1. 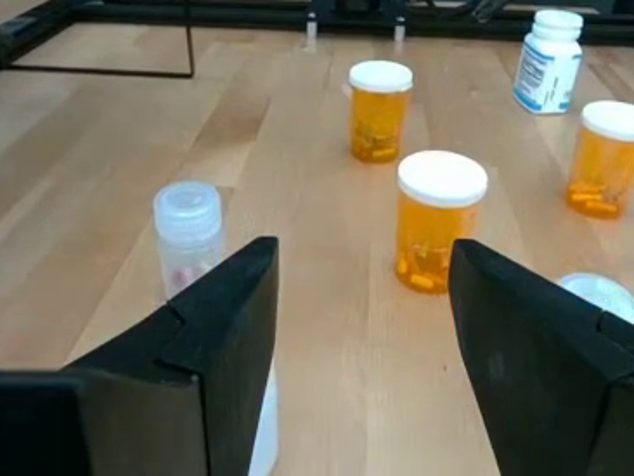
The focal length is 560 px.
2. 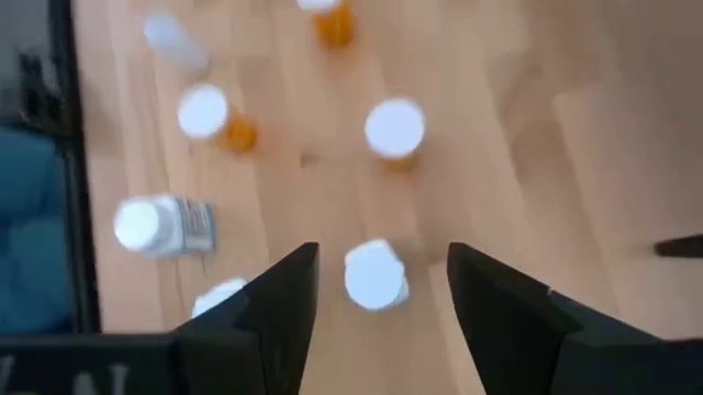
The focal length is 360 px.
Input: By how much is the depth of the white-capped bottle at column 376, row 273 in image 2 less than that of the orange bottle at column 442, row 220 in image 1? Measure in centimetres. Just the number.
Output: 4.7
